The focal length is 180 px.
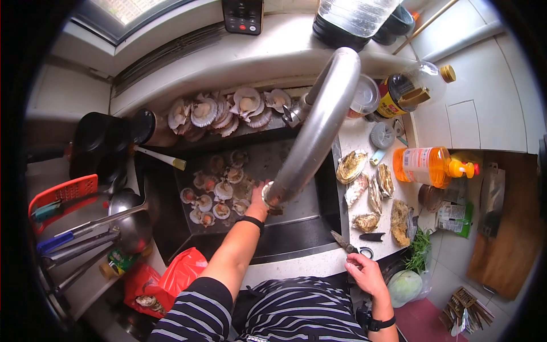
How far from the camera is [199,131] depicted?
38.4 centimetres

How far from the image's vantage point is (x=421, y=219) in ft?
1.600

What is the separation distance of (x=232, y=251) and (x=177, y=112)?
33.5 centimetres

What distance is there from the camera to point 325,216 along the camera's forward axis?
2.221 ft

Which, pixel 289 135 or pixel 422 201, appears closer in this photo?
pixel 422 201

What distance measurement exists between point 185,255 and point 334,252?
1.530ft

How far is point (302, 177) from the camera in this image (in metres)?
0.128

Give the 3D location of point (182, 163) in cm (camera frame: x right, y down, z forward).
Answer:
(-28.1, -4.4, 42.7)

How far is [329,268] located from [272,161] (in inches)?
17.30

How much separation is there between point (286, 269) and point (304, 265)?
0.058 metres

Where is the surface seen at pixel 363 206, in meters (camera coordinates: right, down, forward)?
(0.236, 0.079, 0.469)

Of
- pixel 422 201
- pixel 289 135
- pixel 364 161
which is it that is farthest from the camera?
pixel 289 135

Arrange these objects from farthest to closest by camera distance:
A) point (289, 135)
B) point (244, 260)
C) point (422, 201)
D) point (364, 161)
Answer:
point (289, 135), point (422, 201), point (364, 161), point (244, 260)

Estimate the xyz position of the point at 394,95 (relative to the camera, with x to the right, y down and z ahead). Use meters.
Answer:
(0.266, -0.201, 0.319)

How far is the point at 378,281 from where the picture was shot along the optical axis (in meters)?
0.314

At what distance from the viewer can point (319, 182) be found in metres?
0.659

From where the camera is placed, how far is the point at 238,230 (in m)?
0.368

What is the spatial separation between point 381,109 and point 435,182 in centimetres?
24.5

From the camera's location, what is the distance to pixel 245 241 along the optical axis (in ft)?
1.175

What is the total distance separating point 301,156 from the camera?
11.7 centimetres

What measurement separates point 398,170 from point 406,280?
1.455 ft
